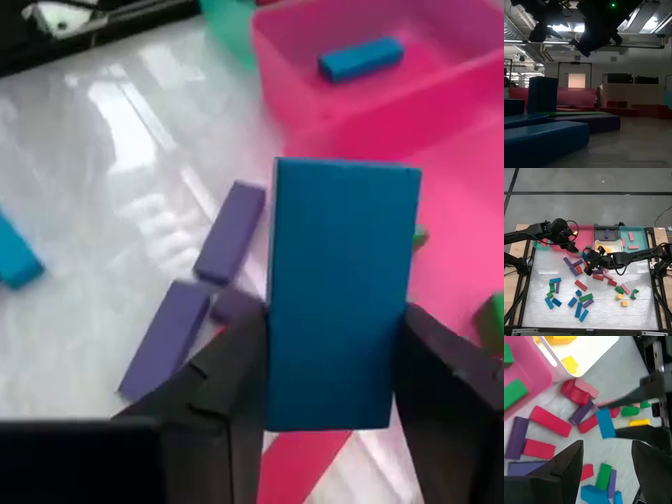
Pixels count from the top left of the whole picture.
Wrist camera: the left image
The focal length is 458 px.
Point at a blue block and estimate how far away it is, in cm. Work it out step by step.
Pixel: (340, 286)
Edge pixels: (333, 429), (348, 161)
Size in the image = √((348 - 333)² + (429 - 161)²) = 268 px
Real size ≈ 6.0 cm
Distance = focal length × real size / size in the image = 458 × 6.0 / 268 = 10.3 cm
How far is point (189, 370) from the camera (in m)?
0.073
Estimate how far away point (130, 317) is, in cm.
28.7
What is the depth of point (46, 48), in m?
0.401
